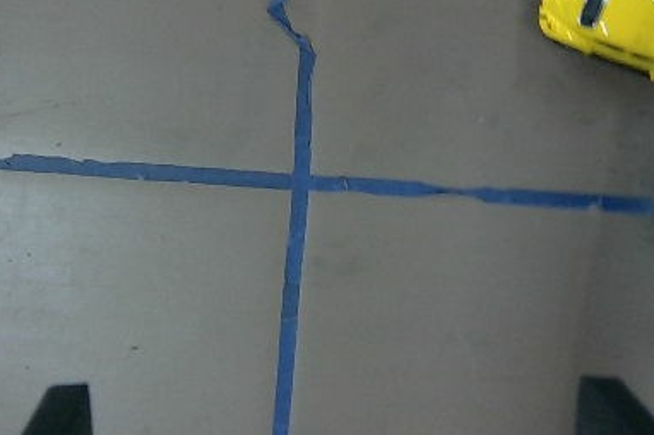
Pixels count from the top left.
Are my finger tips less than 6 inches off from the car?
No
